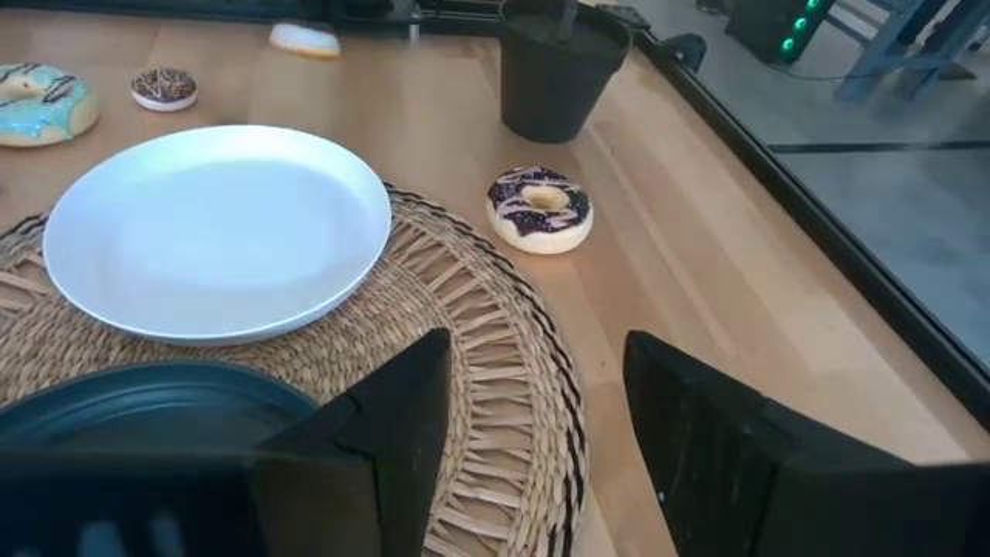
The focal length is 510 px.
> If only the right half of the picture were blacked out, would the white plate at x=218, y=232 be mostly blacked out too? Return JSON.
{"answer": "no"}
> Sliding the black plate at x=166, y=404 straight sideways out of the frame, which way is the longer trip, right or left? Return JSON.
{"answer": "right"}
